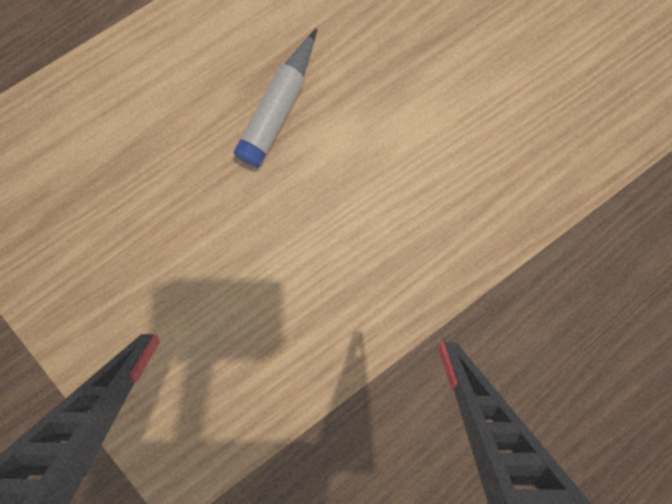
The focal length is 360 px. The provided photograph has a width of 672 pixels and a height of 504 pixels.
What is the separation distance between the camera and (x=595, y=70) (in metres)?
0.250

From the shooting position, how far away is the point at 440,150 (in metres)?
0.238

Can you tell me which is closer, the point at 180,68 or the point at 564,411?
the point at 180,68

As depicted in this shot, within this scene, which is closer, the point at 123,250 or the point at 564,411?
the point at 123,250

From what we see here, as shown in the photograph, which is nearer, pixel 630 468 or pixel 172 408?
pixel 172 408

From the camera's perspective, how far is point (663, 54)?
0.255m

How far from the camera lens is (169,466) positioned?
0.219 meters

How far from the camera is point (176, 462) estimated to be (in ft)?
0.720

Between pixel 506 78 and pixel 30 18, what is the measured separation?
30.2 cm

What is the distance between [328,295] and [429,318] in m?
0.069

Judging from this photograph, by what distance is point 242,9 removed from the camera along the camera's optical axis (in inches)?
8.93

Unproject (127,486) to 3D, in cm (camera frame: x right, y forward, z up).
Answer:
(-12.7, 21.7, -14.3)

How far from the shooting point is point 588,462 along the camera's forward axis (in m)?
0.246

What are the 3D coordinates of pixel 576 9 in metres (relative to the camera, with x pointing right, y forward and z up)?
(0.168, 0.249, 0.169)

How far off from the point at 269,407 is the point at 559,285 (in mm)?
211

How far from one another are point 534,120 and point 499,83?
0.035m

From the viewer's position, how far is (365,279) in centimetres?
23.2
